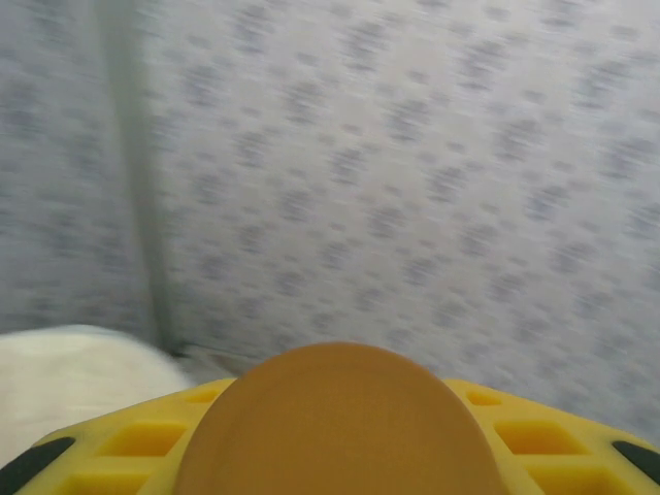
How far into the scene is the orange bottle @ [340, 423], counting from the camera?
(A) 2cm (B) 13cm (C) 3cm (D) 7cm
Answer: (D) 7cm
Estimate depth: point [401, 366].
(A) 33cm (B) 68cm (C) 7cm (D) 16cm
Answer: (C) 7cm
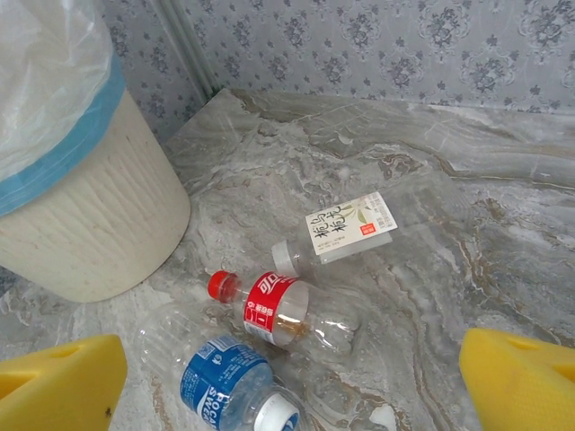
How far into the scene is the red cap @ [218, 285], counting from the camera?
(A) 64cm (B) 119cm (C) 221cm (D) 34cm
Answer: (D) 34cm
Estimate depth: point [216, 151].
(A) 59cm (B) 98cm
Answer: (A) 59cm
